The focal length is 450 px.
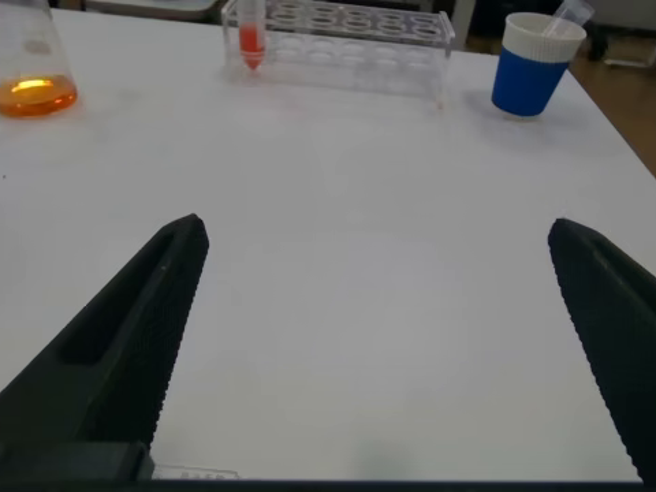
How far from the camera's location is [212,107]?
0.46 metres

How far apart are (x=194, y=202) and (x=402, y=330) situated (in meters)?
0.19

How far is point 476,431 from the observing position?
228mm

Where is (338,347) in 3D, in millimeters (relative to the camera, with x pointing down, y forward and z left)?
(60, 260, -6)

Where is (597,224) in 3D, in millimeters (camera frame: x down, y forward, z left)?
(-18, 360, -226)

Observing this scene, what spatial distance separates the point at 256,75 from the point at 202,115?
4.12 inches

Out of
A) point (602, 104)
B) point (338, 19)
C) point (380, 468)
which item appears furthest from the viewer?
point (602, 104)

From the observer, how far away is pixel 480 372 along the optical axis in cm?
25.4

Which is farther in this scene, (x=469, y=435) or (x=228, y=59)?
(x=228, y=59)

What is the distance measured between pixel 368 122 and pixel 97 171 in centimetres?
25.5

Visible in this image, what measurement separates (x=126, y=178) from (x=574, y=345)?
0.35m

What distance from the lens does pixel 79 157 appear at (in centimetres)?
38.1

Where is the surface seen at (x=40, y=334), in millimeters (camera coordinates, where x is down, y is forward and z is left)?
(50, 256, 163)

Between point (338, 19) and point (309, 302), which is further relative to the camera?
point (338, 19)

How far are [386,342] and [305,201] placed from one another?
5.54 inches

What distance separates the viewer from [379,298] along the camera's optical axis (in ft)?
0.95

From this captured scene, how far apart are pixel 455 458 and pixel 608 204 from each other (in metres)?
0.29

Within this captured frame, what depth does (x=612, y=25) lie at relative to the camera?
3152 mm

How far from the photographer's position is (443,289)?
29.8 cm

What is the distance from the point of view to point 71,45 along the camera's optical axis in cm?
54.5

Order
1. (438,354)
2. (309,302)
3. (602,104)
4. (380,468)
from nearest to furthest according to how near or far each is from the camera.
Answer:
(380,468) < (438,354) < (309,302) < (602,104)

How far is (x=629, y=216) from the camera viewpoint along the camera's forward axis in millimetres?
370

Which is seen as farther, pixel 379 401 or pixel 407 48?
pixel 407 48
